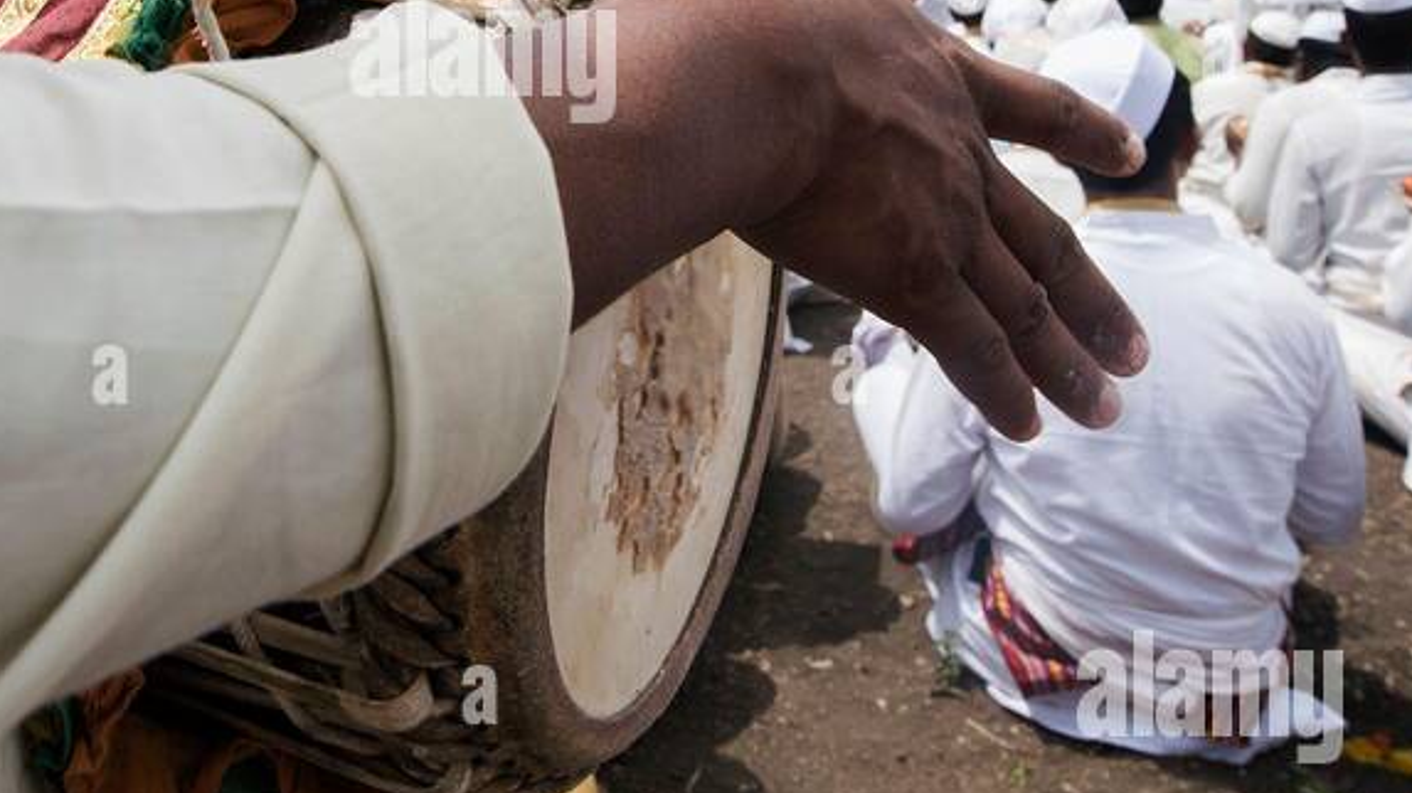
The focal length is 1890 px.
the man in white shirt sitting near (1147, 496)_width (m) ... 0.5
viewer distance to the man in white shirt sitting near (1147, 496) (m) ... 1.9
the man in white shirt sitting near (1147, 496) max extent (m) ... 0.7
